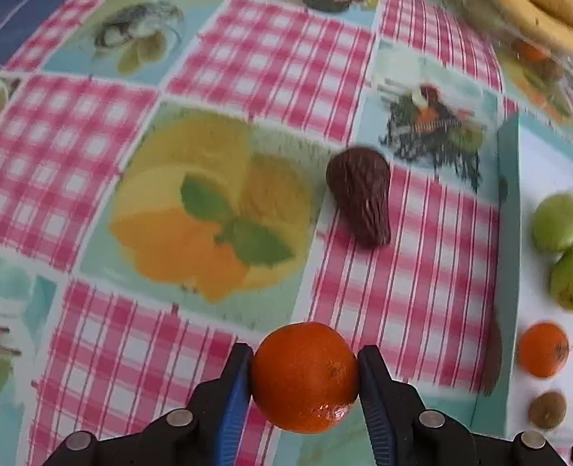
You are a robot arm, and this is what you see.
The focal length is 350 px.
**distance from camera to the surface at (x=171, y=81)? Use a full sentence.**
Looking through the camera, the surface at (x=171, y=81) is about 19.9 cm away.

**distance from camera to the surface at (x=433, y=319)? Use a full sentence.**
Looking through the camera, the surface at (x=433, y=319) is about 17.2 cm away.

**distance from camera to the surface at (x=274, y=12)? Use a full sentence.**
Looking through the camera, the surface at (x=274, y=12) is about 23.5 cm away.

